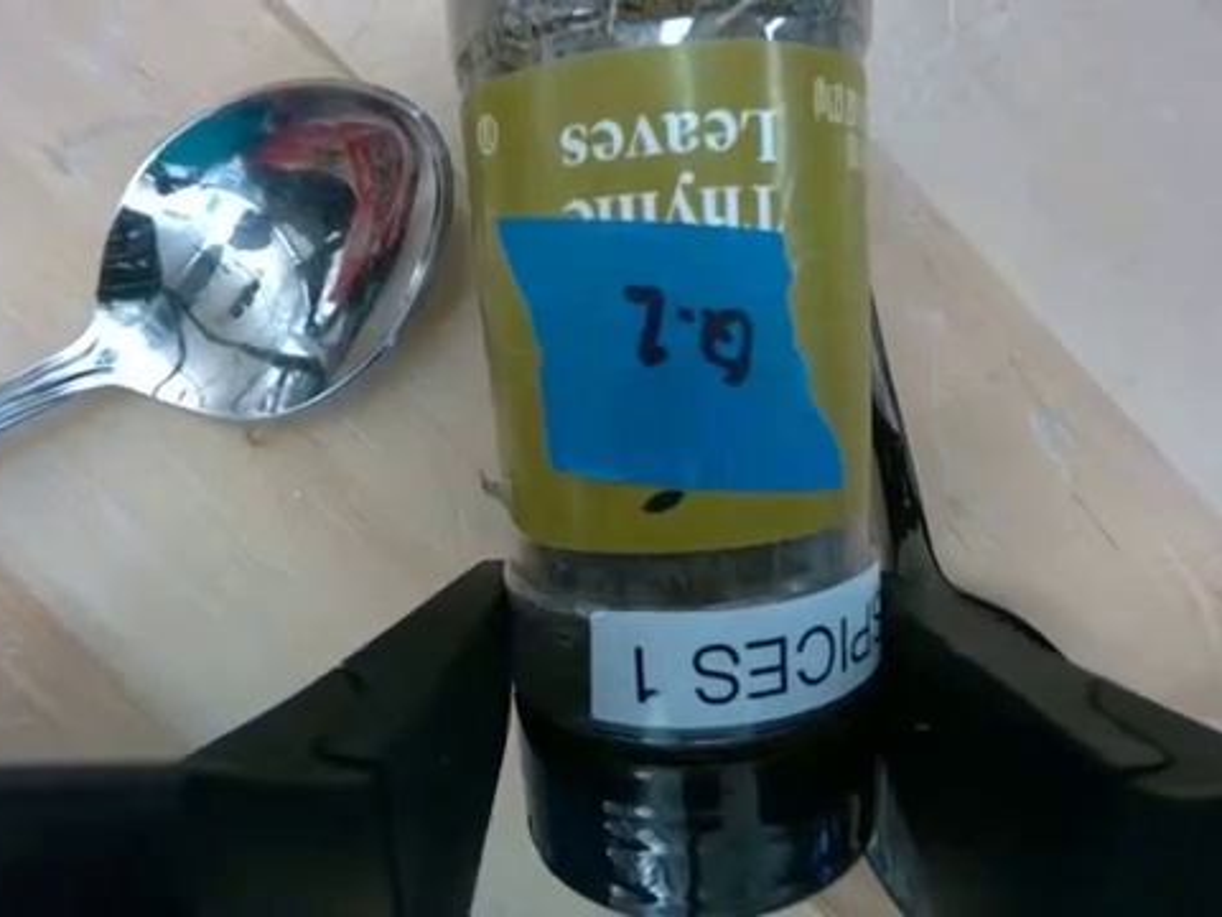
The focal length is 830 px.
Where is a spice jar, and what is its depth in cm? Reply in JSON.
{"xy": [660, 115], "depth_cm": 7.1}
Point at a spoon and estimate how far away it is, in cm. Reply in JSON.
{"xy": [288, 205], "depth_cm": 9.7}
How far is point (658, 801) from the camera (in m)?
0.083
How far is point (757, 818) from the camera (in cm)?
8.3
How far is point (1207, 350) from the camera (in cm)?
11.6
